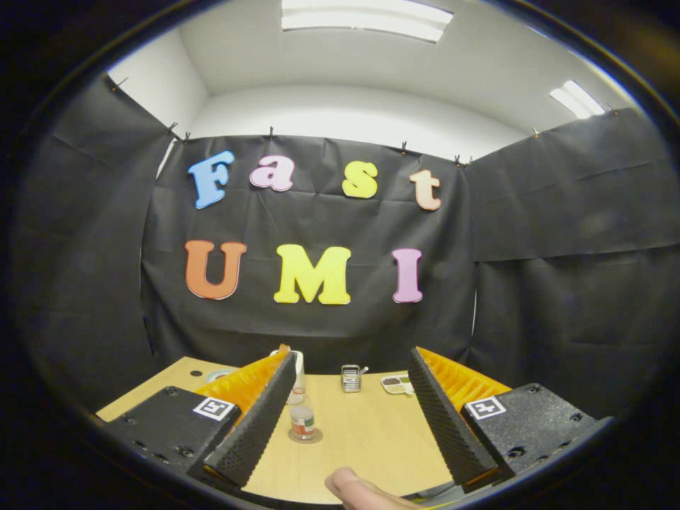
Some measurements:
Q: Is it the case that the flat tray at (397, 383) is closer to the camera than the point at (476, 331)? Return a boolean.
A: true
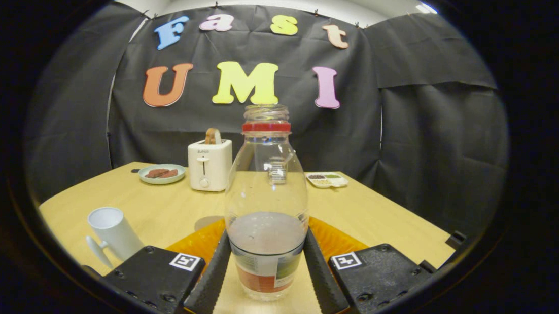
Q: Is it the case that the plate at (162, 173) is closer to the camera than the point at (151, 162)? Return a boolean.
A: true
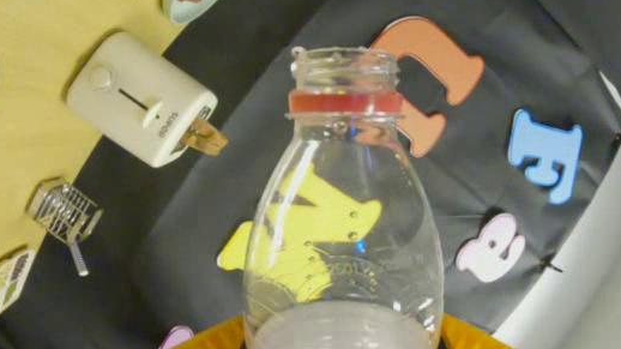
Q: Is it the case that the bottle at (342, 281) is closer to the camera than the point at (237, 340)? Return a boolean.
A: true
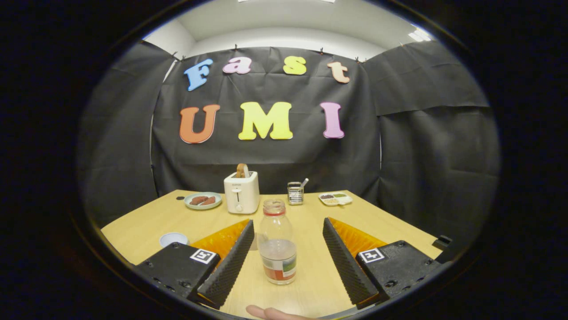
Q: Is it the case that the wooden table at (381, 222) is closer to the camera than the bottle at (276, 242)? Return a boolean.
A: false
